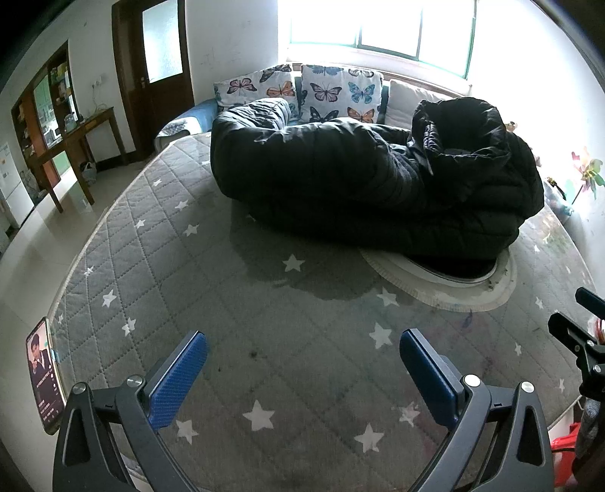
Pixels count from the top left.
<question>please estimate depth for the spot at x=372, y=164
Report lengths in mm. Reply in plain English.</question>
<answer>I'd estimate 203 mm.</answer>
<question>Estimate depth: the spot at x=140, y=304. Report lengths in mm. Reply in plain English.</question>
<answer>It's 232 mm away.</answer>
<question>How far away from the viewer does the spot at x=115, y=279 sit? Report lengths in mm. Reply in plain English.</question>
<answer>Its depth is about 254 mm.</answer>
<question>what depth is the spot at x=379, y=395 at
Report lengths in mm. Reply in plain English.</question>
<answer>Roughly 162 mm.</answer>
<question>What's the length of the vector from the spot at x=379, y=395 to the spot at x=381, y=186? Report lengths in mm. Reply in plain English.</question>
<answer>192 mm</answer>
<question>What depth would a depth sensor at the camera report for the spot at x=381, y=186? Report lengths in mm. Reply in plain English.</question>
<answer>It's 213 mm away.</answer>
